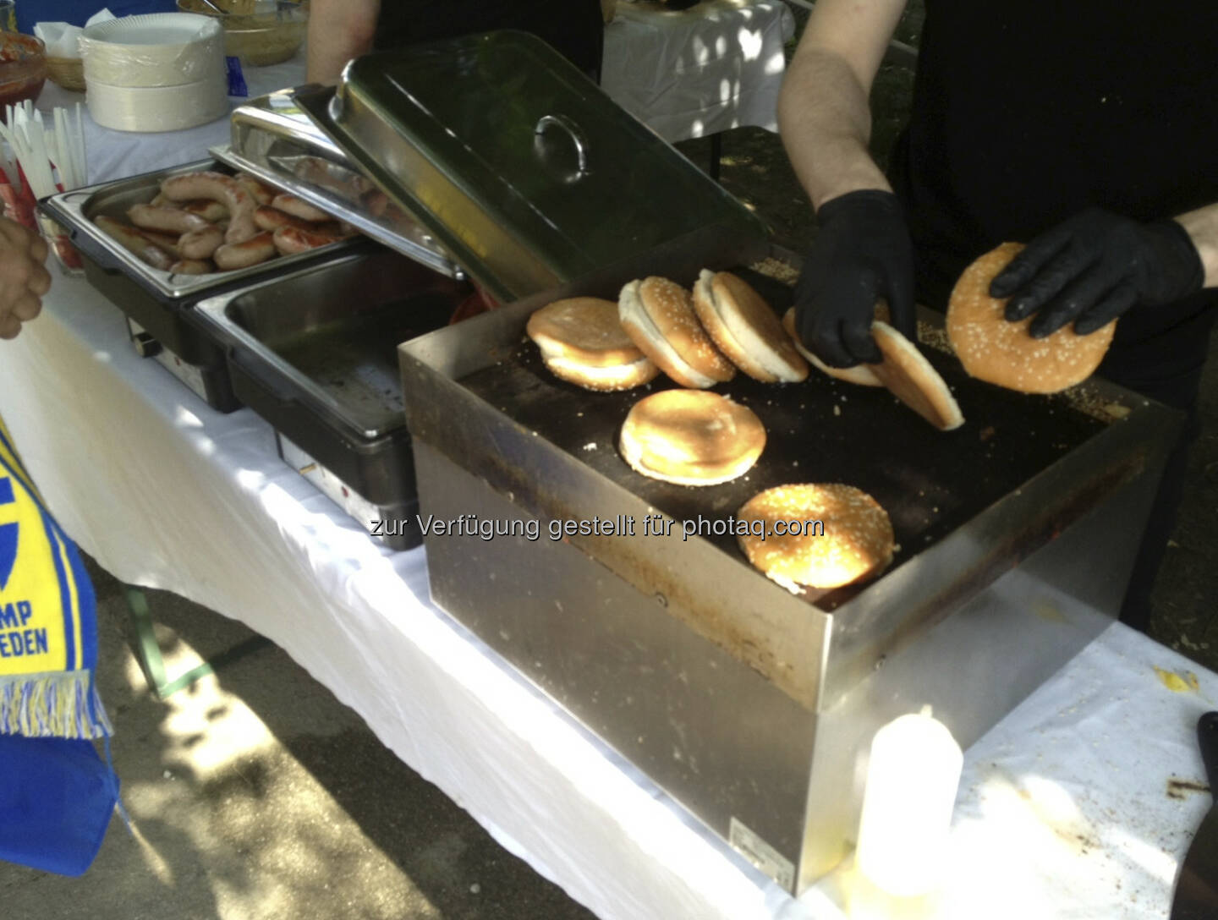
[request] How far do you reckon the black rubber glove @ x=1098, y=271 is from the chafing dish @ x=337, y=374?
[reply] 2.4 feet
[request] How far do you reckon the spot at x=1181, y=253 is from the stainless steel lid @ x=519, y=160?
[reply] 1.9 feet
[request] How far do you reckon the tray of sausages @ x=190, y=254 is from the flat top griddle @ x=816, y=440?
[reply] 2.5 feet
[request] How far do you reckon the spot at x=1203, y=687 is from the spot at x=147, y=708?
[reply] 4.4 feet
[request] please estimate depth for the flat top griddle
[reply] 4.0 feet
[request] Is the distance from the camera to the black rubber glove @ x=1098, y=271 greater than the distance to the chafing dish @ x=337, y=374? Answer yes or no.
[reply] No
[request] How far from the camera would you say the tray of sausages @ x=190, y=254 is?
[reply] 5.5 feet
